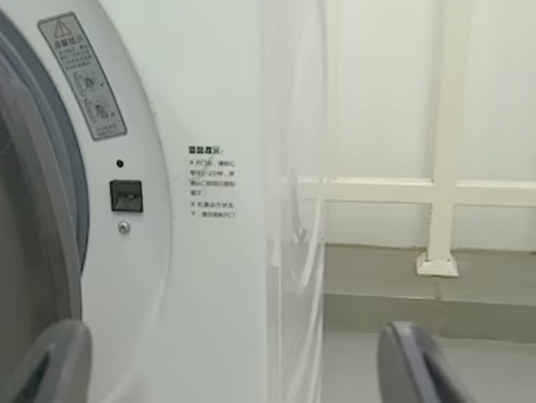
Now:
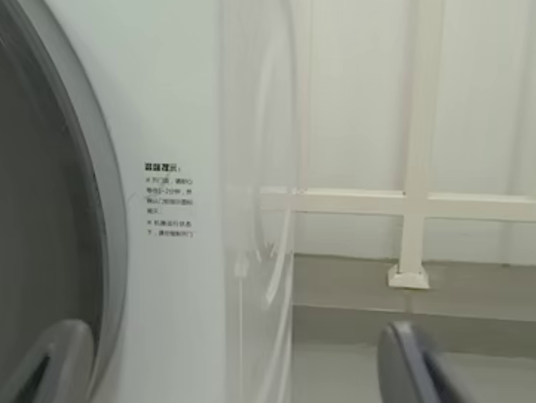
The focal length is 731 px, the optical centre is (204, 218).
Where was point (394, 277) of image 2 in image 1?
[422, 265]
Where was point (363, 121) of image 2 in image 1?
[390, 109]
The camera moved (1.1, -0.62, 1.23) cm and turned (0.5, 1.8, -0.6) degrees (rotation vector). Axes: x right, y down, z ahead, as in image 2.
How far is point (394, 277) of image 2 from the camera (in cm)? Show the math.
Same point in image 1: (422, 265)
Lens distortion: small
Corrected for the turn = (422, 265) rotated by (-0.5, -1.8, 0.6) degrees = (397, 273)
Parallax in y = 273 - 277 = -4 px, too small to triangulate
Estimated depth: about 127.3 cm
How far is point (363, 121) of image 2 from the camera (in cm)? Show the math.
Same point in image 1: (390, 109)
Lens distortion: small
Corrected for the turn = (390, 109) rotated by (-0.5, -1.8, 0.6) degrees = (367, 118)
Parallax in x = 367 - 363 = 4 px, too small to triangulate
Estimated depth: about 127.1 cm
